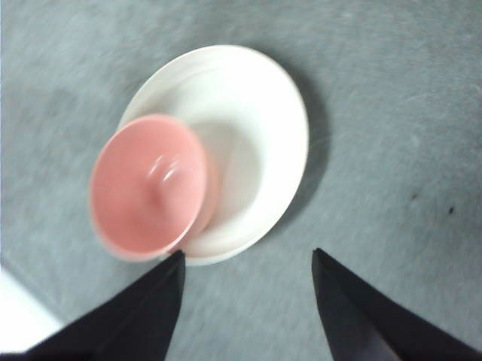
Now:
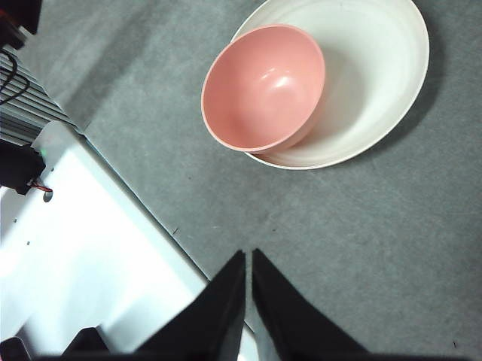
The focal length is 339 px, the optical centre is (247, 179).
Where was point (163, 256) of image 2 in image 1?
out of view
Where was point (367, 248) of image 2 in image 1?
[296, 333]
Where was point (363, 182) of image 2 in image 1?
[278, 259]
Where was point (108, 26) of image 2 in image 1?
[0, 126]
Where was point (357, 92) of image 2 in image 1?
[253, 164]
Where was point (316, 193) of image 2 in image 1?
[236, 279]
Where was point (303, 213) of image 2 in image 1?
[227, 305]
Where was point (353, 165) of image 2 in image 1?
[266, 243]
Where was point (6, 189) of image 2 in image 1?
out of view
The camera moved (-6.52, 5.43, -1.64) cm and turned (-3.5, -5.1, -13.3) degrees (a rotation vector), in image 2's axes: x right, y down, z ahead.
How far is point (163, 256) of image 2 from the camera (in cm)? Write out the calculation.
Match in image 1: out of view, so can't triangulate
Depth ≈ 36.8 cm
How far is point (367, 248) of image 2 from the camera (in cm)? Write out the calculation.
Match in image 1: (296, 333)
Lens distortion: small
Corrected for the turn = (296, 333) rotated by (3.5, 5.1, 13.3) degrees = (291, 321)
Parallax in x = 291 - 367 = -76 px
Pixels from centre = 291 - 247 = 44 px
Depth = (focal length · move right - pixels from centre · move ahead) / parallax = (339 · (-6.52) - 44 · (-1.64)) / (-76) = (-2210.28 - (-72.16)) / (-76) = -2138.12 / (-76) = 28.1 cm
